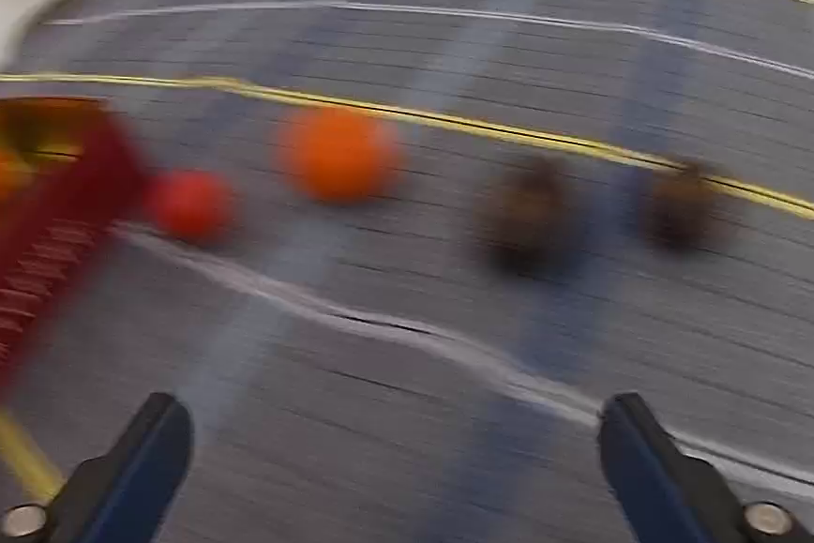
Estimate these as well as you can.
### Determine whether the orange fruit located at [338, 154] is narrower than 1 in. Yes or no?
no

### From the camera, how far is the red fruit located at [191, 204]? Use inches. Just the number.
8.8

